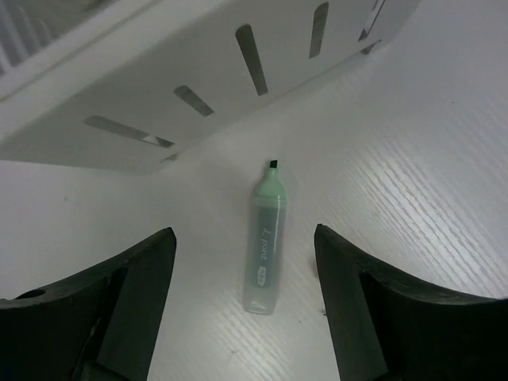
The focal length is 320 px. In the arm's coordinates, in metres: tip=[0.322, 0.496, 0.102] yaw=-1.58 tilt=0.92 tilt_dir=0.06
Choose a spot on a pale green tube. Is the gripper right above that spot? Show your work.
Pale green tube: pixel (268, 202)
Where the gripper would land: (256, 225)
Error right in the picture ≈ 0.008 m
Error up in the picture ≈ 0.016 m
Picture right, in the arm's axes = (cos(yaw), sin(yaw)) = (cos(-1.58), sin(-1.58)) = (-0.009, -1.000)
Picture up, in the arm's axes = (-sin(yaw), cos(yaw)) = (1.000, -0.009)
Move = error right × picture right + error up × picture up = 0.008 × (-0.009, -1.000) + 0.016 × (1.000, -0.009) = (0.016, -0.008) m
Target = tip + move = (0.322, 0.496) + (0.016, -0.008) = (0.338, 0.488) m
Distance to move = √(0.016² + (-0.008)²) = 0.018 m
Lined up (within 0.02 m)? 0.018 < 0.02, so yes
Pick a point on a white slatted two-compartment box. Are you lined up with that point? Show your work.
White slatted two-compartment box: pixel (113, 85)
Where the gripper would land: (256, 225)
Error right in the picture ≈ -0.034 m
Error up in the picture ≈ 0.052 m
Picture right, in the arm's axes = (cos(yaw), sin(yaw)) = (cos(-1.58), sin(-1.58)) = (-0.009, -1.000)
Picture up, in the arm's axes = (-sin(yaw), cos(yaw)) = (1.000, -0.009)
Move = error right × picture right + error up × picture up = -0.034 × (-0.009, -1.000) + 0.052 × (1.000, -0.009) = (0.052, 0.034) m
Target = tip + move = (0.322, 0.496) + (0.052, 0.034) = (0.374, 0.530) m
Distance to move = √(0.052² + 0.034²) = 0.062 m
Lined up (within 0.02 m)? 0.062 ≥ 0.02, so no
